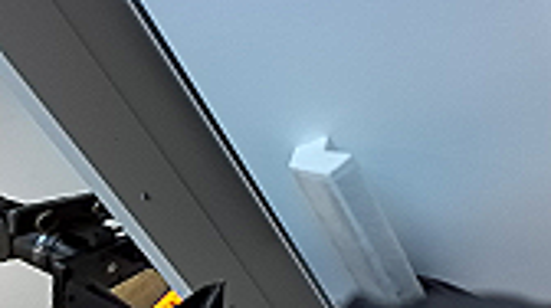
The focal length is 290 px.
- estimated depth of the spot at pixel 103,253 (inches): 11
- the spot at pixel 60,234 distance to camera (inches): 11
- the spot at pixel 70,263 z distance from camera (inches): 10
- the spot at pixel 63,253 depth estimate (inches): 11
- viewer distance to the spot at pixel 44,244 (inches): 11
